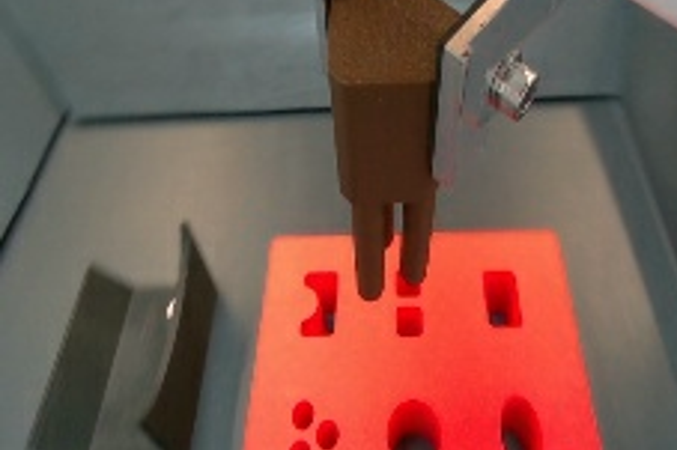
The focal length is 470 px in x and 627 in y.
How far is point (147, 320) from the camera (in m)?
0.404
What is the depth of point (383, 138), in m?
0.141
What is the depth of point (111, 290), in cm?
40.5
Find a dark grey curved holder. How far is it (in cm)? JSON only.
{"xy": [126, 379], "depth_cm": 37.9}
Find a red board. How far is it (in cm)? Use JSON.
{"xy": [445, 430], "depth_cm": 30.1}
